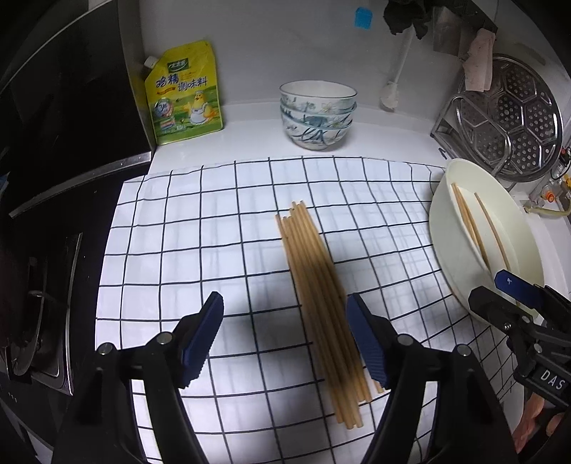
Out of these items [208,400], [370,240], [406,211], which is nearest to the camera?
[208,400]

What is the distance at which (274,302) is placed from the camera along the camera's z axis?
0.206 metres

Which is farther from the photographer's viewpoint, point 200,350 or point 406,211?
point 406,211

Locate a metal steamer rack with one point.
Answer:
(514, 117)

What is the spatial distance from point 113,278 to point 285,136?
0.336 m

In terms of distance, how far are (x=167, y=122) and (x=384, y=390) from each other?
48.1 centimetres

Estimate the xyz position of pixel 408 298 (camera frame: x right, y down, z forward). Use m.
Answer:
(0.143, 0.068, 0.218)

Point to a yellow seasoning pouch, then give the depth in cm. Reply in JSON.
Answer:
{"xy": [185, 93], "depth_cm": 27.7}

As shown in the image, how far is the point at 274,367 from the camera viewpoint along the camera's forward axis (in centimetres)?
17.3

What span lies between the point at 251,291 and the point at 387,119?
473mm

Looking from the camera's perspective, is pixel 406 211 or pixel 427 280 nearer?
pixel 427 280

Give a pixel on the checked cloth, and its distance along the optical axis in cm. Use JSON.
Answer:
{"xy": [215, 250], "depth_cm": 22.7}

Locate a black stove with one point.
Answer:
(42,250)

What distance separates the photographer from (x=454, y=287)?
211mm

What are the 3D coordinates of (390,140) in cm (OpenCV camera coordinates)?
(22.5, -21.0, 39.4)

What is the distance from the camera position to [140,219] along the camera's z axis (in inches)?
9.04

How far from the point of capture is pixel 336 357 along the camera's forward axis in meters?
0.180

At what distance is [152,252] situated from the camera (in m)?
0.214

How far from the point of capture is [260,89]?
12.81 inches

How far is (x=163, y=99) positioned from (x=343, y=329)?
16.32 inches

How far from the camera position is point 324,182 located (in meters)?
0.287
